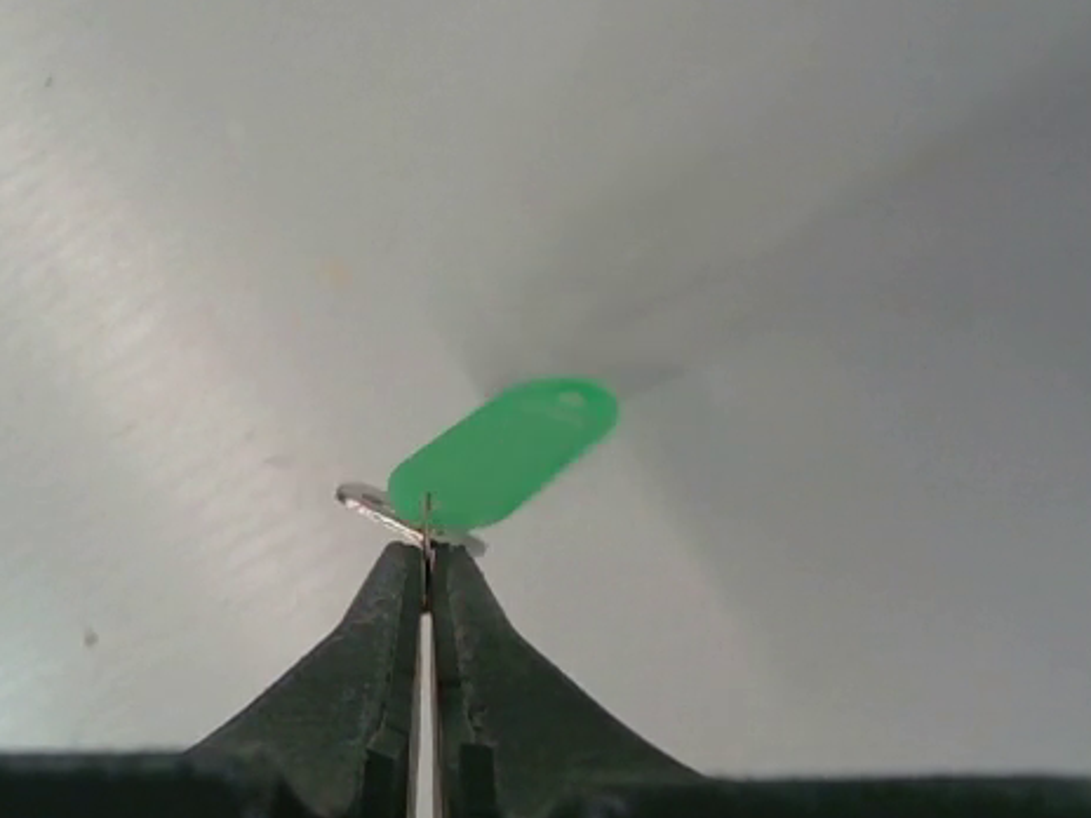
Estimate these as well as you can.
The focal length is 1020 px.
Prompt: For my lab report, what is the width of the green key, in m? Answer in JSON.
Response: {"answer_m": 0.02}

Prompt: Depth reading at the green key, in m? Answer in JSON.
Response: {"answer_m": 0.21}

Prompt: What does the green key measure lengthwise, in m? Answer in JSON.
Response: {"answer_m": 0.05}

